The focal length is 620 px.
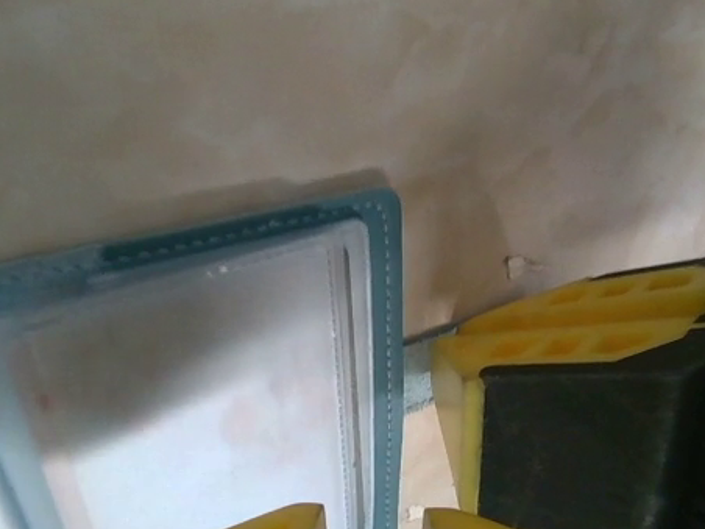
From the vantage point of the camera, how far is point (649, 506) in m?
0.094

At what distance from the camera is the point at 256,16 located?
4.06 inches

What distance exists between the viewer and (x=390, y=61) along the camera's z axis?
0.392ft

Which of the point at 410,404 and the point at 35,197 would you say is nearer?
the point at 35,197

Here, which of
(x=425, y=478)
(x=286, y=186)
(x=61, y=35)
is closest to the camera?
(x=61, y=35)

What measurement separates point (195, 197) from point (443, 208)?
5.7cm

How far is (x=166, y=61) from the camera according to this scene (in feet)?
0.323

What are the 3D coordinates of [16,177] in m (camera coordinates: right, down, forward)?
(-0.050, -0.013, 0.092)

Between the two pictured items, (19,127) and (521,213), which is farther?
(521,213)

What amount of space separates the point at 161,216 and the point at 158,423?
3.6cm

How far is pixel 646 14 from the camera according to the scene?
0.502 ft

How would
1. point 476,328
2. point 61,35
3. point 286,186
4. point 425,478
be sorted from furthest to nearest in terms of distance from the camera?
point 425,478, point 476,328, point 286,186, point 61,35

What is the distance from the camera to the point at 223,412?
4.38 inches

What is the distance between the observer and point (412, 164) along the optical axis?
131mm

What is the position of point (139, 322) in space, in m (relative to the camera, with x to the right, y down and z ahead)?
(-0.033, 0.009, 0.097)

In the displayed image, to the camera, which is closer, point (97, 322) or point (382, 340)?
point (97, 322)

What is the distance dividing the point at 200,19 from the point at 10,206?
4.1 centimetres

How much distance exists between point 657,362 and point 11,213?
101 mm

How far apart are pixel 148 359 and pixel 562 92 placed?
110mm

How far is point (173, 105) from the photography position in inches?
3.98

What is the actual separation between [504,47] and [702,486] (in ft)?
0.306

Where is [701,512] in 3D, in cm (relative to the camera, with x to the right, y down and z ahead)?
(5.7, 4.0, 9.5)

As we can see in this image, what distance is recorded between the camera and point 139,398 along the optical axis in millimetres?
101
